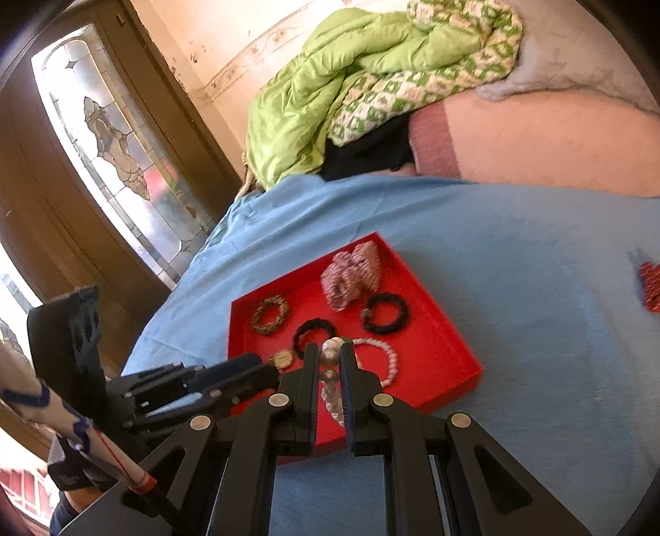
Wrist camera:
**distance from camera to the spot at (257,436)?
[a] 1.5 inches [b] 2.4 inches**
[b] 2.4 inches

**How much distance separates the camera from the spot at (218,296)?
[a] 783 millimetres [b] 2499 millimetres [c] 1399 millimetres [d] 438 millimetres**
[d] 438 millimetres

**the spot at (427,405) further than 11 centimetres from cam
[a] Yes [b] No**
[a] Yes

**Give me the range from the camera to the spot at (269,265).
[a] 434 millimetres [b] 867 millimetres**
[a] 434 millimetres

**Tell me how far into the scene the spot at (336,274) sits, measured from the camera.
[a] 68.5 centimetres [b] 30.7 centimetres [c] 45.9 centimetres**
[b] 30.7 centimetres

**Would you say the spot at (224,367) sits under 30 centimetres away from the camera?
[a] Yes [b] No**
[a] Yes

